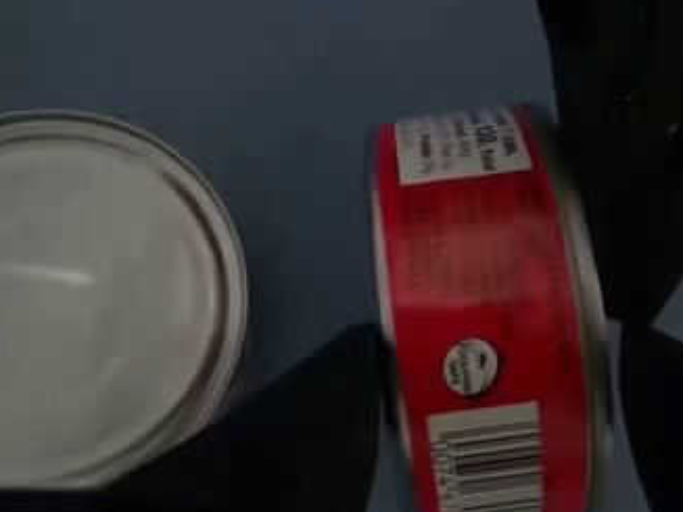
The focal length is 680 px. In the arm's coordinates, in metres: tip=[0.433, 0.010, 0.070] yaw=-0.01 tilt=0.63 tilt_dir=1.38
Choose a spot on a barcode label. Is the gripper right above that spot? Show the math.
Barcode label: pixel (487, 469)
Where the gripper would land: (500, 351)
Gap right in the image ≈ -0.004 m
Gap up in the image ≈ -0.018 m
Image right, in the arm's axes = (cos(yaw), sin(yaw)) = (cos(-0.01), sin(-0.01)) = (1.000, -0.010)
Image up, in the arm's axes = (-sin(yaw), cos(yaw)) = (0.010, 1.000)
Move = gap right × image right + gap up × image up = -0.004 × (1.000, -0.010) + (-0.018) × (0.010, 1.000) = (-0.004, -0.018) m
Goal = tip + move = (0.433, 0.010) + (-0.004, -0.018) = (0.429, -0.008) m
Length of the move = √((-0.004)² + (-0.018)²) = 0.018 m
Lined up (within 0.02 m)? 0.018 < 0.02, so yes
